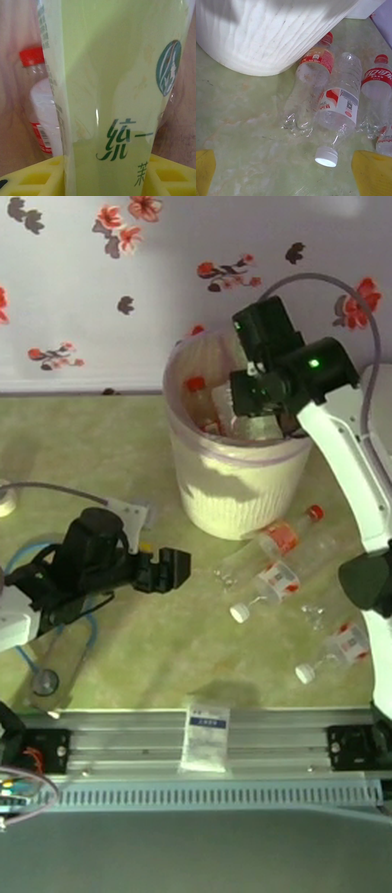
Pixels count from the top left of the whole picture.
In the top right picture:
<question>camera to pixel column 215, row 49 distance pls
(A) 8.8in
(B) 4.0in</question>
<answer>(A)</answer>
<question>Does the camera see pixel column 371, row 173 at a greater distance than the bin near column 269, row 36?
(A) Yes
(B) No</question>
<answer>(B)</answer>
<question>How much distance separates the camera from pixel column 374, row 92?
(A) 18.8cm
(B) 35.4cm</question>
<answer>(B)</answer>
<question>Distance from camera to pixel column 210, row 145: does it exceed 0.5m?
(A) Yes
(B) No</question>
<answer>(B)</answer>
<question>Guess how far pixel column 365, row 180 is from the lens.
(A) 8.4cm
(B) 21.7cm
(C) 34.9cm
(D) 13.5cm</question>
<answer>(A)</answer>
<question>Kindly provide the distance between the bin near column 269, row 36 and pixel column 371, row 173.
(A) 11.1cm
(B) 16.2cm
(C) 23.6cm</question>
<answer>(B)</answer>
